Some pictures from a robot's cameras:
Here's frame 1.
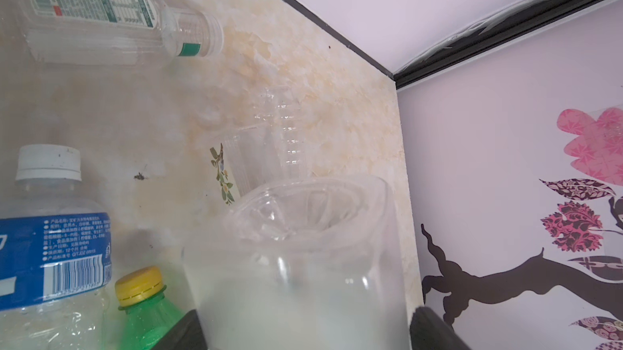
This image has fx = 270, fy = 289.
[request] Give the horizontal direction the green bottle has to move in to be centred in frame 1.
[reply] Right
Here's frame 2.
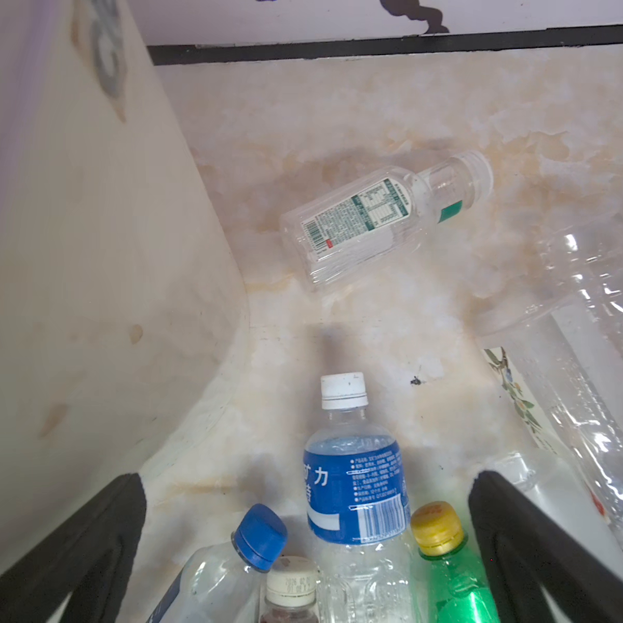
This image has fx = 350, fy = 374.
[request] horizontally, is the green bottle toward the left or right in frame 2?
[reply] Right
